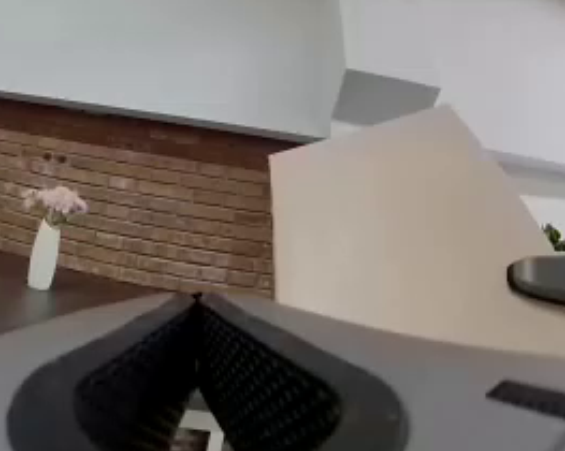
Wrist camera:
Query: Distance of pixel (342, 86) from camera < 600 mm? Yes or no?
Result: no
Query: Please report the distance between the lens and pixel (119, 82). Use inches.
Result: About 43.3 in.
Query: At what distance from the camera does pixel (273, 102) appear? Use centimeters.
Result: I'd say 127.4 cm.
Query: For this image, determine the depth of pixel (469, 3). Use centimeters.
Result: Roughly 158.3 cm.
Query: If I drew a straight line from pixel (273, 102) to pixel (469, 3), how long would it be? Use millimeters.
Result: Around 1439 mm, point to point.
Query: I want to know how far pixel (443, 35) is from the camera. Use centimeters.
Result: The depth is 149.0 cm.
